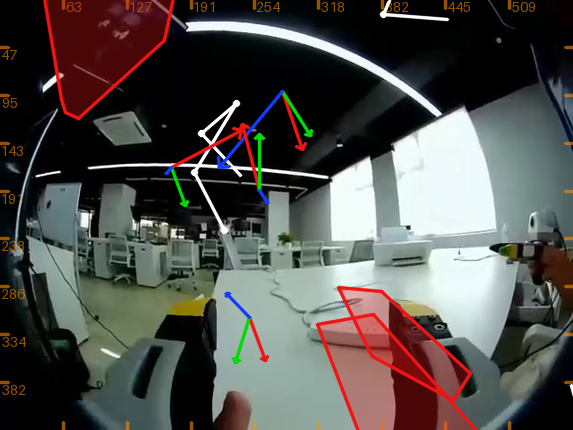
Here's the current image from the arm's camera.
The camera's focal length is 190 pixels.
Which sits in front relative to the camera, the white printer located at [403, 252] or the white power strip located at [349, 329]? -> the white power strip
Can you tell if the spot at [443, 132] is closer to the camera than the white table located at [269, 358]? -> nope
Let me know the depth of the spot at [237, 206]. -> 20.4 feet
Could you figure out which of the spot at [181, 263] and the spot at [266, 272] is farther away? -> the spot at [181, 263]
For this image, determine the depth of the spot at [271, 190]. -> 20.3 feet
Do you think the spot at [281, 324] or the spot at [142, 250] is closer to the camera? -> the spot at [281, 324]
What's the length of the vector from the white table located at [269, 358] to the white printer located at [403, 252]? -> 3.9 feet
